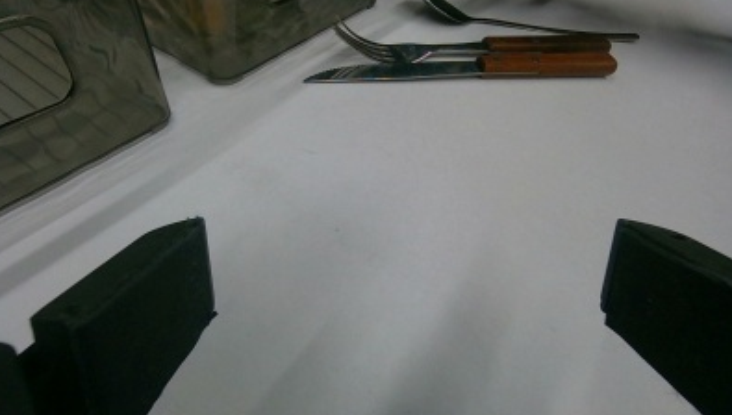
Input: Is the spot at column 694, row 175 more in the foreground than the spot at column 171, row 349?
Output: no
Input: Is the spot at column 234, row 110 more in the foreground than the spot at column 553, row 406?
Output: no
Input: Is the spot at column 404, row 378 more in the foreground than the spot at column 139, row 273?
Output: no
